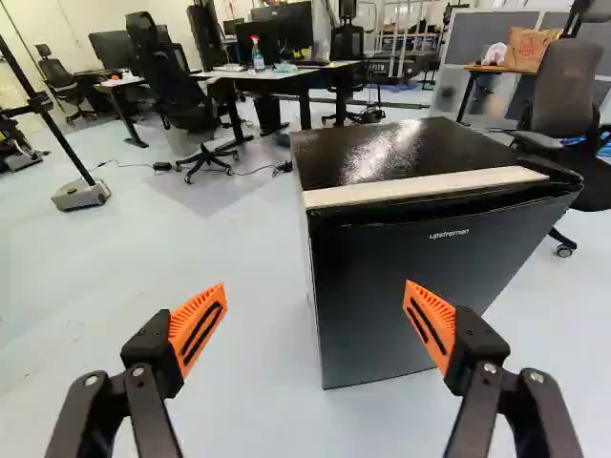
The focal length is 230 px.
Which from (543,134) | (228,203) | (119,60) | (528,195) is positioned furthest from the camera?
(119,60)

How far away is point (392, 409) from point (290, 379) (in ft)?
1.222

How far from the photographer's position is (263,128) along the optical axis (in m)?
3.275

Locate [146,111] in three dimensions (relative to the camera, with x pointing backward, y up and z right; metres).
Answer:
(-4.639, 2.624, -3.459)

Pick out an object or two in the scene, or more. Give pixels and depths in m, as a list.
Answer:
- fridge [353, 152]: 0.491 m
- pale strip [420, 188]: 0.370 m

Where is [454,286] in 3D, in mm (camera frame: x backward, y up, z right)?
(-492, -105, 304)

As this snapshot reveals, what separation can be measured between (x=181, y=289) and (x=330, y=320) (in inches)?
40.31

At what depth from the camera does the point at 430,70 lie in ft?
16.787

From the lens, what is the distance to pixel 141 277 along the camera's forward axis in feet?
4.261

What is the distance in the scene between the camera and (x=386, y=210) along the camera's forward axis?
34.7 centimetres

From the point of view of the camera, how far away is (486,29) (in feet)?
7.508

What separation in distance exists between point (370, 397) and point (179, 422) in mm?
672

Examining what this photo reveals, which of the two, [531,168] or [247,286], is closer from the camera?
[531,168]

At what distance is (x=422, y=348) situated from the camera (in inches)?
27.84

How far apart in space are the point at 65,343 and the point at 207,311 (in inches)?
57.05

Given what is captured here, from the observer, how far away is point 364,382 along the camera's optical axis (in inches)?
32.56

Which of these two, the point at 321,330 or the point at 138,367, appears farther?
the point at 321,330

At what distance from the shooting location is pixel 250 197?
1.886m
